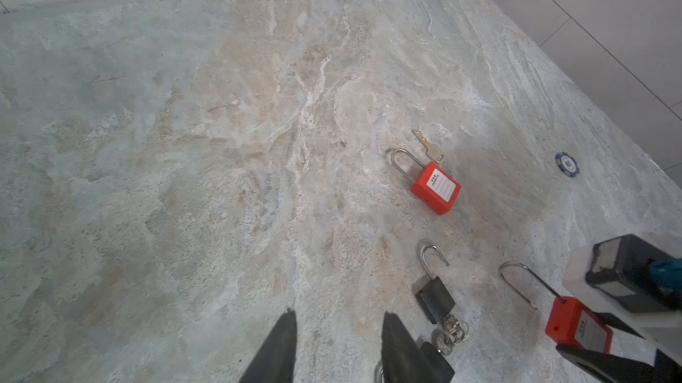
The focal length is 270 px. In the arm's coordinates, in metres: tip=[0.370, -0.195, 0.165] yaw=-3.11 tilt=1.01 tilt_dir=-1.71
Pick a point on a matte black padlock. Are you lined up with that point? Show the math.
Matte black padlock: pixel (437, 302)
Where the gripper would land if lowered vertically: (285, 333)
Error right in the picture ≈ 0.140 m
Error up in the picture ≈ 0.024 m
Picture right, in the arm's axes = (cos(yaw), sin(yaw)) = (cos(-3.11), sin(-3.11)) = (-1.000, -0.032)
Picture up, in the arm's axes = (-sin(yaw), cos(yaw)) = (0.032, -1.000)
Move = error right × picture right + error up × picture up = 0.140 × (-1.000, -0.032) + 0.024 × (0.032, -1.000) = (-0.139, -0.028) m
New position = tip + move = (0.370, -0.195) + (-0.139, -0.028) = (0.231, -0.223) m
Length of the move = √((-0.139)² + (-0.028)²) = 0.142 m
Lined up (within 0.02 m)? 0.142 ≥ 0.02, so no
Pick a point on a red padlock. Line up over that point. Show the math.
Red padlock: pixel (434, 188)
Where the gripper would land if lowered vertically: (285, 333)
Error right in the picture ≈ 0.151 m
Error up in the picture ≈ 0.132 m
Picture right, in the arm's axes = (cos(yaw), sin(yaw)) = (cos(-3.11), sin(-3.11)) = (-1.000, -0.032)
Picture up, in the arm's axes = (-sin(yaw), cos(yaw)) = (0.032, -1.000)
Move = error right × picture right + error up × picture up = 0.151 × (-1.000, -0.032) + 0.132 × (0.032, -1.000) = (-0.147, -0.137) m
New position = tip + move = (0.370, -0.195) + (-0.147, -0.137) = (0.223, -0.332) m
Length of the move = √((-0.147)² + (-0.137)²) = 0.201 m
Lined up before moving (within 0.02 m)? 0.201 ≥ 0.02, so no
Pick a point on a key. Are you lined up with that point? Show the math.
Key: pixel (434, 152)
Where the gripper would land if lowered vertically: (285, 333)
Error right in the picture ≈ 0.174 m
Error up in the picture ≈ 0.192 m
Picture right, in the arm's axes = (cos(yaw), sin(yaw)) = (cos(-3.11), sin(-3.11)) = (-1.000, -0.032)
Picture up, in the arm's axes = (-sin(yaw), cos(yaw)) = (0.032, -1.000)
Move = error right × picture right + error up × picture up = 0.174 × (-1.000, -0.032) + 0.192 × (0.032, -1.000) = (-0.168, -0.198) m
New position = tip + move = (0.370, -0.195) + (-0.168, -0.198) = (0.202, -0.393) m
Length of the move = √((-0.168)² + (-0.198)²) = 0.260 m
Lined up (within 0.02 m)? 0.260 ≥ 0.02, so no
